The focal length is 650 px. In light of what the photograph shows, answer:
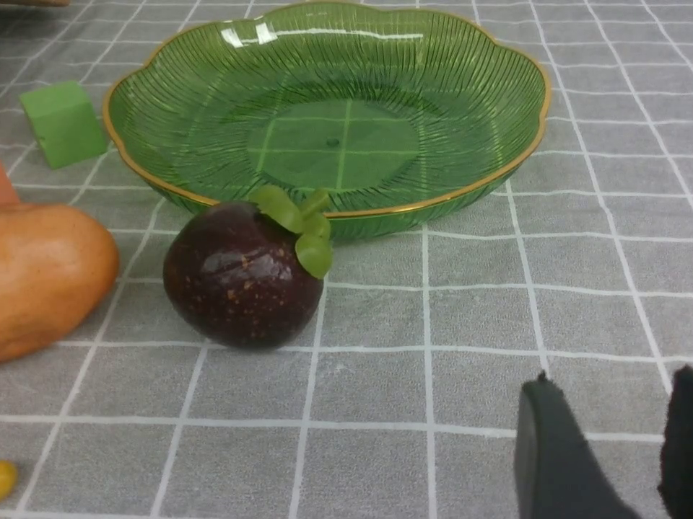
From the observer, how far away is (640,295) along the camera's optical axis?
303mm

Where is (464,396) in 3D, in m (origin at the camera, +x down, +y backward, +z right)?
(0.056, -0.266, 0.048)

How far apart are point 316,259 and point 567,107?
0.253m

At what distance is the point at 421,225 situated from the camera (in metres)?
0.346

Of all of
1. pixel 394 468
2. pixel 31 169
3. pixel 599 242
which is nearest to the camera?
pixel 394 468

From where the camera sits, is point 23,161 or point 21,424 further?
point 23,161

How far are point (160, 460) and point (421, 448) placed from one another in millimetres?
100

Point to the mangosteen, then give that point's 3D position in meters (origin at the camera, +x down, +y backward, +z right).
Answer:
[242,277], at (0.007, -0.249, -0.040)

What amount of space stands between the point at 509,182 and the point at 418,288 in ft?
0.335

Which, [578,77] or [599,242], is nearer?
[599,242]

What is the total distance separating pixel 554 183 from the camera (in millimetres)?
370

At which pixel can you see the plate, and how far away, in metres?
(331,108), 0.443 metres

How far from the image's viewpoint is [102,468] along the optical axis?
24.9 centimetres

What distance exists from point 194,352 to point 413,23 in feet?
0.949

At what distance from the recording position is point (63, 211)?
0.923 ft

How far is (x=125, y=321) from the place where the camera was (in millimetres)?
305

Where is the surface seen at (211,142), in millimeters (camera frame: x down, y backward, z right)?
(-73, -412, -84)

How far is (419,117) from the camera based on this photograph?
16.92 inches

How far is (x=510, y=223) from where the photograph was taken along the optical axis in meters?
0.346
